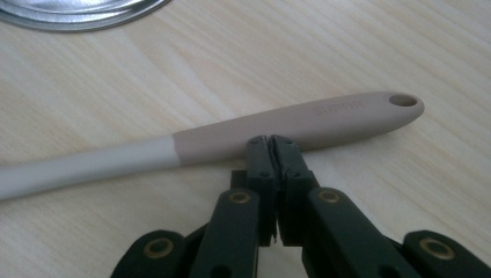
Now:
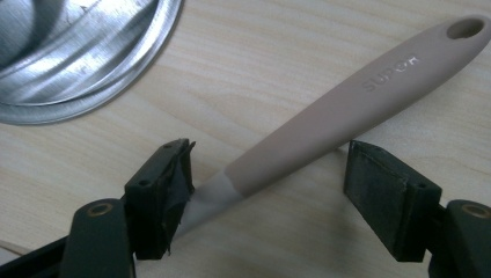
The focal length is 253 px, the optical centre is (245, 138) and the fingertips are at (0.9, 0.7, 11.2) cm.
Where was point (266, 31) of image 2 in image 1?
[254, 22]
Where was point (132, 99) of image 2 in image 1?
[120, 35]
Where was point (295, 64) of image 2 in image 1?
[269, 54]
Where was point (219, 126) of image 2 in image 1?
[188, 82]
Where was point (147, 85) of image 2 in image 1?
[138, 28]
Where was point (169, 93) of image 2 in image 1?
[155, 41]
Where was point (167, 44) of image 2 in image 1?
[167, 3]
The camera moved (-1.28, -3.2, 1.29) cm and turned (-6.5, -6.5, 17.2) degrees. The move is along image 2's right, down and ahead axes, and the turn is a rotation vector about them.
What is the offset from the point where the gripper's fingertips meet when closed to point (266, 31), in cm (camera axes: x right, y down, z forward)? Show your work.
In image 1: (254, 22)
Lens distortion: small
With the camera's turn undone = (254, 22) rotated by (6.5, 6.5, -17.2) degrees = (242, -16)
Parallax in y = -16 − 31 = -47 px
Pixels from centre = -16 − 138 = -154 px
Depth = (focal length × move down − pixels from centre × move ahead) / parallax = (253 × (-3.2) − (-154) × 1.29) / (-47) = (-809.6 − (-198.66)) / (-47) = -610.94 / (-47) = 13.0 cm
Right of the camera = (x − centre x) × depth / focal length = (266 − 245) × 13.0 / 253 = 1.1 cm
Down from the camera = (y − centre y) × depth / focal length = (31 − 138) × 13.0 / 253 = -5.5 cm
Offset = (right, down, depth) − fingertips = (1.1, -5.5, 13.0) − (0.9, 0.7, 11.2) = (0.2, -6.2, 1.8) cm
Is that point where the fingertips would close? no
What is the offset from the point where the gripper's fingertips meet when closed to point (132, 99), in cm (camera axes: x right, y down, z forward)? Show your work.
In image 1: (120, 35)
Lens distortion: small
With the camera's turn undone = (120, 35) rotated by (6.5, 6.5, -17.2) degrees = (121, 45)
Parallax in y = 45 − 99 = -54 px
Pixels from centre = 45 − 138 = -93 px
Depth = (focal length × move down − pixels from centre × move ahead) / parallax = (253 × (-3.2) − (-93) × 1.29) / (-54) = (-809.6 − (-119.97)) / (-54) = -689.63 / (-54) = 12.8 cm
Right of the camera = (x − centre x) × depth / focal length = (132 − 245) × 12.8 / 253 = -5.7 cm
Down from the camera = (y − centre y) × depth / focal length = (99 − 138) × 12.8 / 253 = -2.0 cm
Offset = (right, down, depth) − fingertips = (-5.7, -2.0, 12.8) − (0.9, 0.7, 11.2) = (-6.6, -2.7, 1.6) cm
Is that point where the fingertips would close? no
